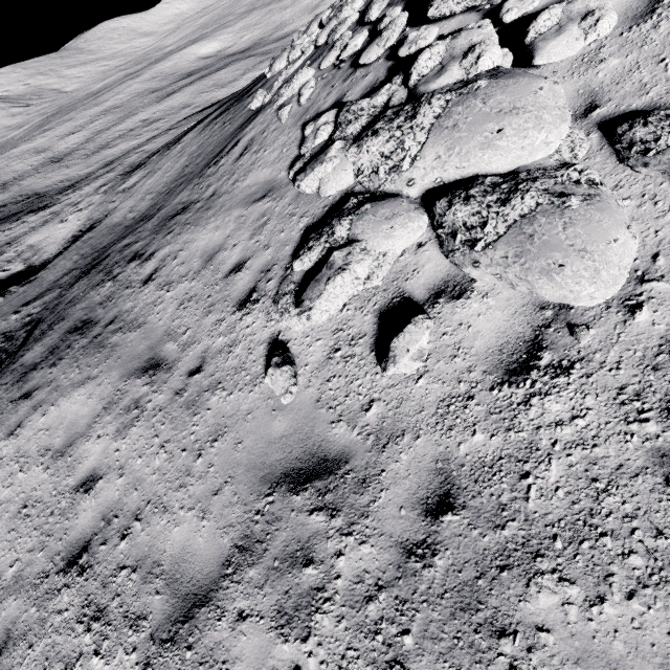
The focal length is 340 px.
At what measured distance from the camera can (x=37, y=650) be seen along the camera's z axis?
12.9ft

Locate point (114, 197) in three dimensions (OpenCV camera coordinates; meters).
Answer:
(-12.66, -7.91, 19.25)

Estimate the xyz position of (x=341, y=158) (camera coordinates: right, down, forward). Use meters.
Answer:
(0.11, -2.82, 5.36)

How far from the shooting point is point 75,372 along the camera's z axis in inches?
283

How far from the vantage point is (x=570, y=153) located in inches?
133

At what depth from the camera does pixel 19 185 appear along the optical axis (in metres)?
68.9

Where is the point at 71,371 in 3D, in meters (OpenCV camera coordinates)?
(-5.75, 0.79, 7.31)

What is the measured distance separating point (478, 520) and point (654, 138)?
11.9ft

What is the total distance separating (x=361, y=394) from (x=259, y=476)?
1.48m

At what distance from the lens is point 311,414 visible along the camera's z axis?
12.7ft

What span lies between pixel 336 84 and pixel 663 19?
5.55m

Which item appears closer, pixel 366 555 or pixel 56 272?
pixel 366 555

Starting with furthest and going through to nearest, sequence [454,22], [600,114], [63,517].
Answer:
1. [454,22]
2. [63,517]
3. [600,114]

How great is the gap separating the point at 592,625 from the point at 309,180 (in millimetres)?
6027

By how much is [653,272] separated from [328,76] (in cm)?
835

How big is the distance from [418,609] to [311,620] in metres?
0.93

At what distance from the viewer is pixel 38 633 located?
13.3 ft

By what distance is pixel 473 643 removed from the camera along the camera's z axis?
88.1 inches

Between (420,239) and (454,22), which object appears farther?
(454,22)

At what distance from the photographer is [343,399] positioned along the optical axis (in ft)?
12.3

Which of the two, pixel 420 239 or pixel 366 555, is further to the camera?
pixel 420 239

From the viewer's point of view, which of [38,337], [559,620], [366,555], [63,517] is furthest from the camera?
[38,337]

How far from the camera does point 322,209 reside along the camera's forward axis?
548cm
